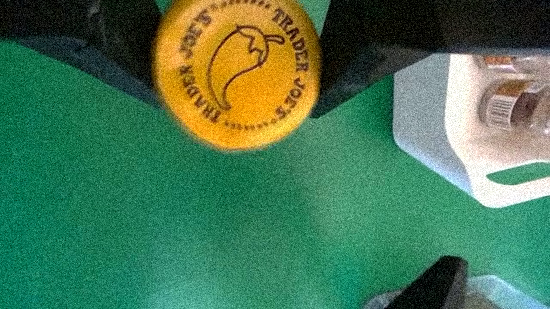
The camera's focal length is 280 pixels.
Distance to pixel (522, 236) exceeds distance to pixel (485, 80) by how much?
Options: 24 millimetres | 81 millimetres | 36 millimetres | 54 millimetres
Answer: 81 millimetres
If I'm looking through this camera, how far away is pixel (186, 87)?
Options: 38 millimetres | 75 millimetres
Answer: 75 millimetres
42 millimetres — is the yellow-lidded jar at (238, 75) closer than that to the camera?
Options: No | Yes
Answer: No
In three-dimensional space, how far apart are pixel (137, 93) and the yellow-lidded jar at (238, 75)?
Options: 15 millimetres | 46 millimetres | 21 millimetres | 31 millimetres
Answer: 31 millimetres
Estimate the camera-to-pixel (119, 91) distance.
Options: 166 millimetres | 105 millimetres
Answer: 166 millimetres
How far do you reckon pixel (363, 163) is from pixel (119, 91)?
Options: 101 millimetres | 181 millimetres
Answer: 181 millimetres
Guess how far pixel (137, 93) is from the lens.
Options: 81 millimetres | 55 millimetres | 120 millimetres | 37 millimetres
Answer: 81 millimetres
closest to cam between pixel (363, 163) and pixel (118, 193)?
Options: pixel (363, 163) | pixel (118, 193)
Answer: pixel (118, 193)
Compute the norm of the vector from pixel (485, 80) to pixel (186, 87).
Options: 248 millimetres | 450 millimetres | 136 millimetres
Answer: 248 millimetres
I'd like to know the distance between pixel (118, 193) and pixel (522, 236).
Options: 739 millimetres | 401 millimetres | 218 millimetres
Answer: 401 millimetres
